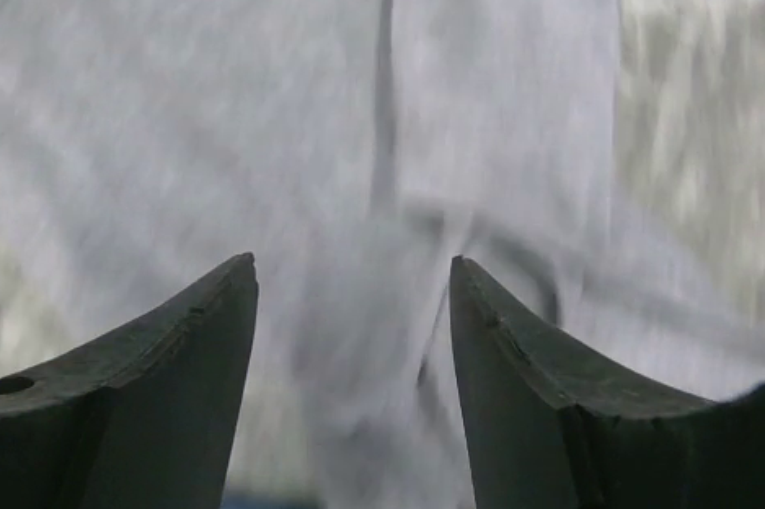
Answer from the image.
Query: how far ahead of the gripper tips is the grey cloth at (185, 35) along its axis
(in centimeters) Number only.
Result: 9.0
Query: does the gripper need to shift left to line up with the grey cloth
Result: Yes
